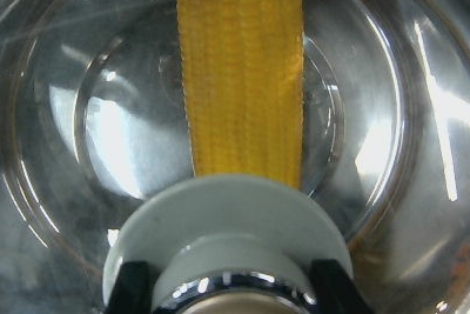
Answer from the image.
(1) how much left or right till im lined up with the pot near (19, 122)
Solution: left 0.085 meters
(2) wrist camera vertical offset from the gripper's centerline to the pot near (19, 122)
Solution: up 0.037 meters
(3) Tool tip moves 0.034 meters along its heading. Still short of the pot near (19, 122) afterwards?
Solution: yes
